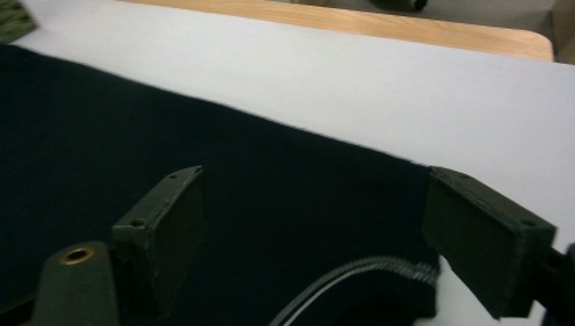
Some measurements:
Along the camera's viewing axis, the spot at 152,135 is 0.240 meters out.
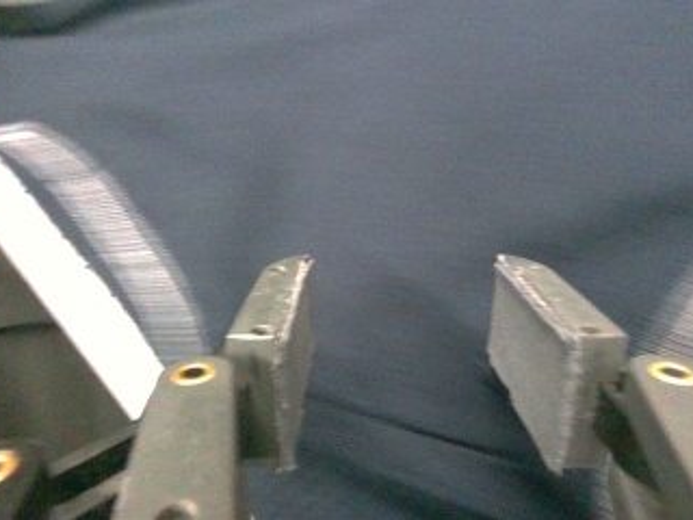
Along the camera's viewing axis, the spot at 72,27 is 0.275 meters out.
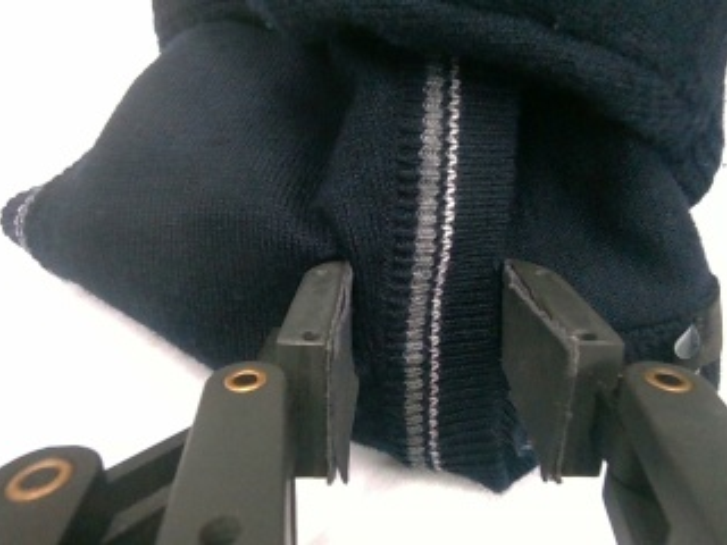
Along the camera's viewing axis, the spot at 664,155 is 0.098 meters out.
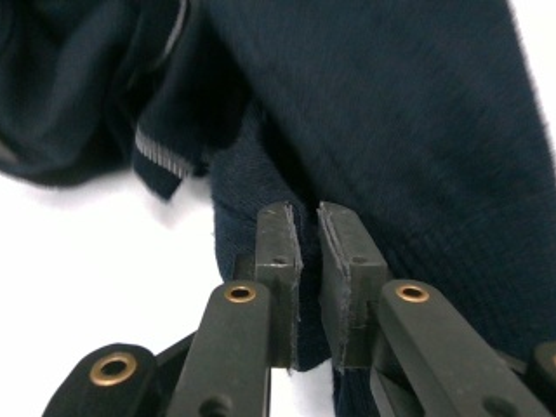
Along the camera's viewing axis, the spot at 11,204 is 0.251 meters out.
